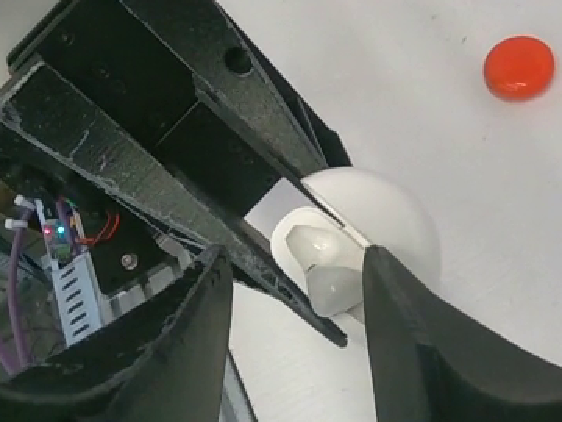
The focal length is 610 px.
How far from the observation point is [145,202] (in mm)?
183

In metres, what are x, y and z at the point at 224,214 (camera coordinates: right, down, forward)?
(-0.017, 0.001, 0.185)

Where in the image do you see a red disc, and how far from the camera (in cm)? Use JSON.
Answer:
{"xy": [517, 67], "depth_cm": 42.2}

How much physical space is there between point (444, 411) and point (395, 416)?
0.034 metres

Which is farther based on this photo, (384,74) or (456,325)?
(384,74)

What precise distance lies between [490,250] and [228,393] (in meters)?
0.209

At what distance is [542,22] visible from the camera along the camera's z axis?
0.447 metres

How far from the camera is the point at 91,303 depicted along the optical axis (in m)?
0.515

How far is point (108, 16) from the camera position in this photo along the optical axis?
0.601 feet

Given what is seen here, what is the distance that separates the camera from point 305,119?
215 mm

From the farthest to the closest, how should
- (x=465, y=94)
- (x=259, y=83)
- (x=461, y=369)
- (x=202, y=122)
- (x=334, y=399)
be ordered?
1. (x=465, y=94)
2. (x=334, y=399)
3. (x=202, y=122)
4. (x=259, y=83)
5. (x=461, y=369)

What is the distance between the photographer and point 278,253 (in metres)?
0.176

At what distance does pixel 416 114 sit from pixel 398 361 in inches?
15.18

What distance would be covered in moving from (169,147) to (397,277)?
11.8 cm

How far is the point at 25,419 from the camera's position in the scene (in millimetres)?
45

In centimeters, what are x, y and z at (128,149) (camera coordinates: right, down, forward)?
(-4.5, -1.8, 18.2)

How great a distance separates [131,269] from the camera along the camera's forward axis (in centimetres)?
50.4

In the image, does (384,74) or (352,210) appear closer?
(352,210)
